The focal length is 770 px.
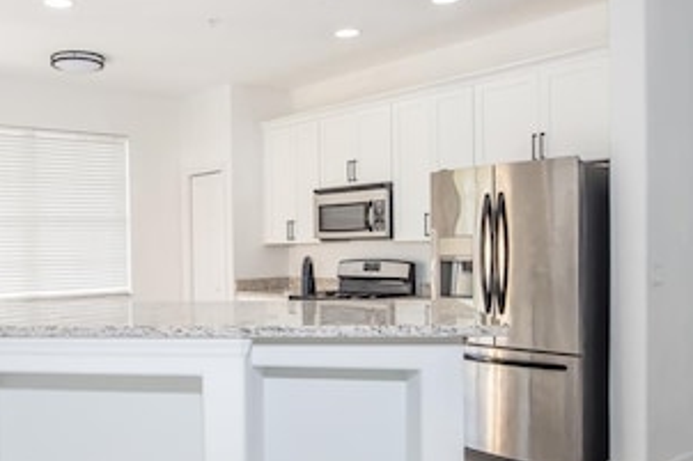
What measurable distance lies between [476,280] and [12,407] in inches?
109

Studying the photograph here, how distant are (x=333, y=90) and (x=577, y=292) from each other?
125 inches

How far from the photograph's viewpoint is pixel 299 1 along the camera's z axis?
14.9 feet

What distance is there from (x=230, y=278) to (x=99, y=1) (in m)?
2.71

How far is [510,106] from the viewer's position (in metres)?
4.89

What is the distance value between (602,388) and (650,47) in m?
1.73

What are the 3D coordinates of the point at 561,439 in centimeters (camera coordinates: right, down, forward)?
(110, 110, 416)

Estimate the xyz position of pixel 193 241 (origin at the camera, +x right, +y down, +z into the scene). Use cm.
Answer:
(-137, 10, 674)

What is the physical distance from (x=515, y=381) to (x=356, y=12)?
2344 mm

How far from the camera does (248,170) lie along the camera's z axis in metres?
6.53

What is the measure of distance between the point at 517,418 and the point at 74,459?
2.59 m

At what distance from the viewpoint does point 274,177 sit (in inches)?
256

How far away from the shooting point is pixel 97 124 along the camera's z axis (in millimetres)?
6346

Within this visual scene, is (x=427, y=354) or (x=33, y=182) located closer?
(x=427, y=354)

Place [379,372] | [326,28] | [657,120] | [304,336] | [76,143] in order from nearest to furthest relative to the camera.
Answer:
[304,336] → [379,372] → [657,120] → [326,28] → [76,143]

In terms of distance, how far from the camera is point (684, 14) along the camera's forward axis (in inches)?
177

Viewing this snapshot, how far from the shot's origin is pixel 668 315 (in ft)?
14.1

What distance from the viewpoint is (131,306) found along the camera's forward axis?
110 inches

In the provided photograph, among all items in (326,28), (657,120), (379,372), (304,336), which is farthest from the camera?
(326,28)

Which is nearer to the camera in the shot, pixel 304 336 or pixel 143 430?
pixel 304 336

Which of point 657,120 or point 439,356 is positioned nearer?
point 439,356

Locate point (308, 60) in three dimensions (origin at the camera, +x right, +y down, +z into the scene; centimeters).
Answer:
(-31, -125, 591)

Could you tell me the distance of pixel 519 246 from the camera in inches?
170
